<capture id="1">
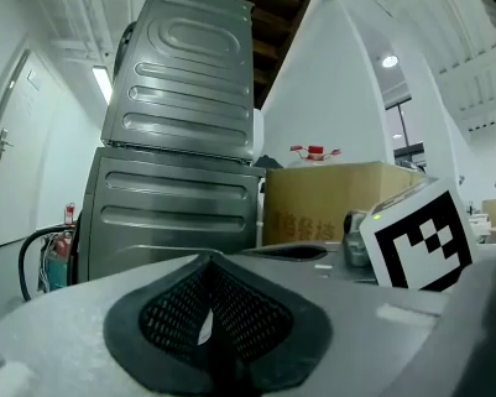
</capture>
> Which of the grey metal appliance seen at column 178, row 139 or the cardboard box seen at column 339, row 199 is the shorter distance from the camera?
The grey metal appliance is in front.
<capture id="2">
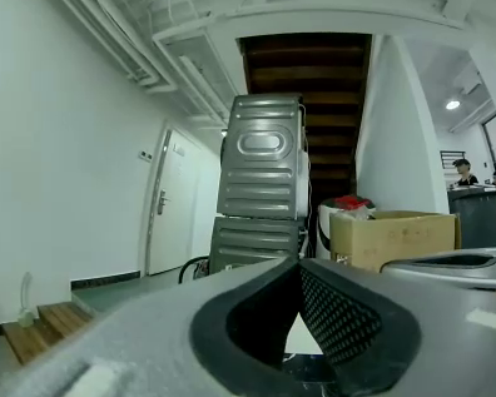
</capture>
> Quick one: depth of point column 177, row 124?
About 271.5 centimetres.
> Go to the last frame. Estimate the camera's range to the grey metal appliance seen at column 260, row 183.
About 107.6 centimetres.
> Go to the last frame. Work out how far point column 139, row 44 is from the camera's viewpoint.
I'd estimate 131.7 centimetres.
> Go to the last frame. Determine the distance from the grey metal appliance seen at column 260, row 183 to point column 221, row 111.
195.8 centimetres or so.
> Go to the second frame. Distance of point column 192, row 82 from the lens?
It's about 190.2 centimetres away.
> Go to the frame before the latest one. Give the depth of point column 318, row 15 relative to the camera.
Roughly 116.2 centimetres from the viewpoint.
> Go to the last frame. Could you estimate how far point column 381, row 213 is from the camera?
Estimated at 98.6 centimetres.
